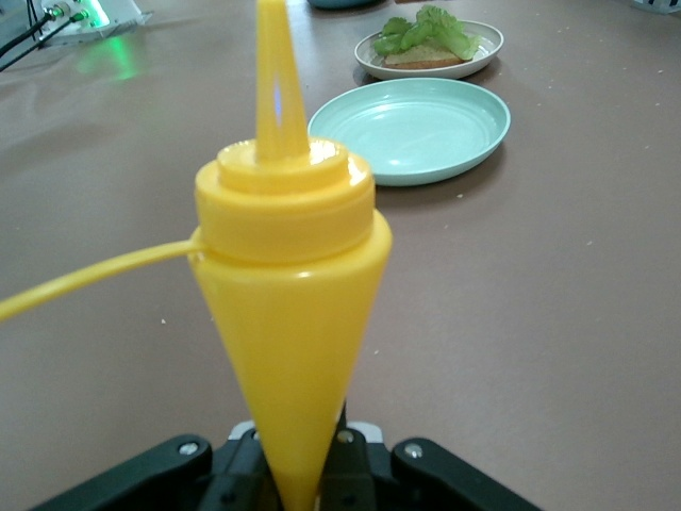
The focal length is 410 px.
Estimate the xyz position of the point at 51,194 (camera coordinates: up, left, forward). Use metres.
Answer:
(0.069, 0.321, 0.449)

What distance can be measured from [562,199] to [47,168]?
0.563 m

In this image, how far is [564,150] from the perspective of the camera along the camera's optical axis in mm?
381

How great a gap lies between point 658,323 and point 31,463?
37.3 centimetres

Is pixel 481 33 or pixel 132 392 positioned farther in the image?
pixel 481 33

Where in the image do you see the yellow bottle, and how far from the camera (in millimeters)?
(287, 287), 85 millimeters

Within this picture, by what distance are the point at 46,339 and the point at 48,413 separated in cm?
6.8

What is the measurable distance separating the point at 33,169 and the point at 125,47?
0.478 metres

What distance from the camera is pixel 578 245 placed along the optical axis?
29.5 cm

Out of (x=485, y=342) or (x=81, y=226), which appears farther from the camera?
(x=81, y=226)

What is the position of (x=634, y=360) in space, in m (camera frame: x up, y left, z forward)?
(-0.058, -0.163, 0.228)

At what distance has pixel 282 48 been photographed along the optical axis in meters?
0.082

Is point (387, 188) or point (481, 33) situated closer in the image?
point (387, 188)

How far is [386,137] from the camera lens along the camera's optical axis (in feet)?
1.406

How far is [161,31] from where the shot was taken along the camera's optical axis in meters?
0.896

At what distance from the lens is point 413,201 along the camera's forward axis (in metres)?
0.355

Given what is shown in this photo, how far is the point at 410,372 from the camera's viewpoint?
0.242 metres

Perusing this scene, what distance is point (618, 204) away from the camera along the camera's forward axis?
0.319 meters
